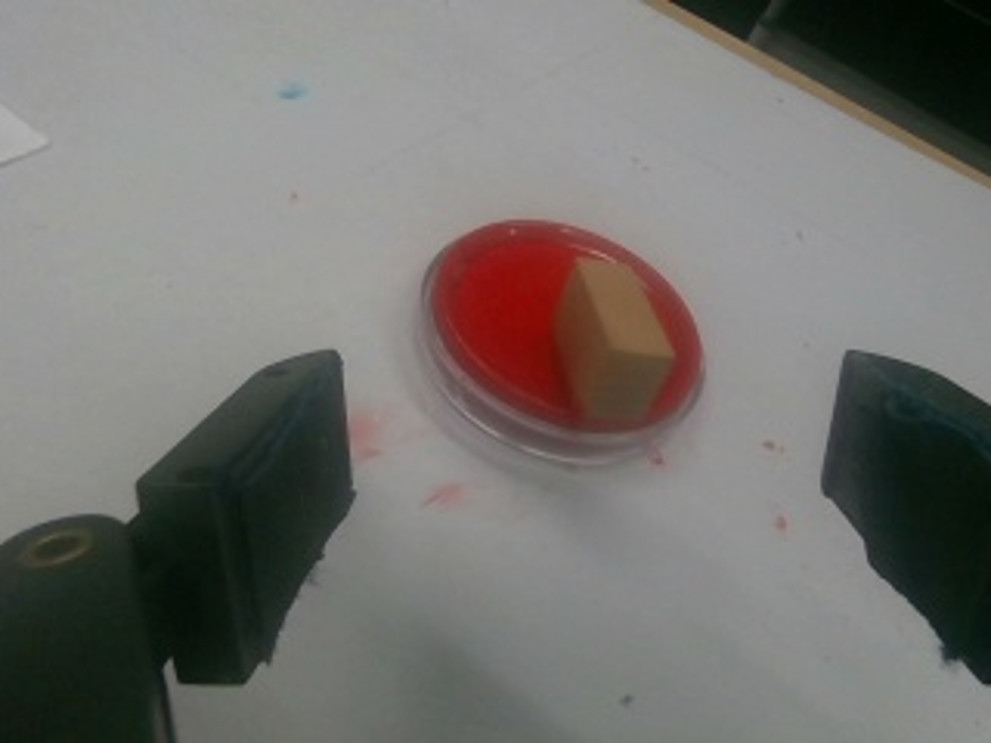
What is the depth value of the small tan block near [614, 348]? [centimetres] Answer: approximately 14.1 centimetres
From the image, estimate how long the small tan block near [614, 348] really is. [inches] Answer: approximately 1.6 inches
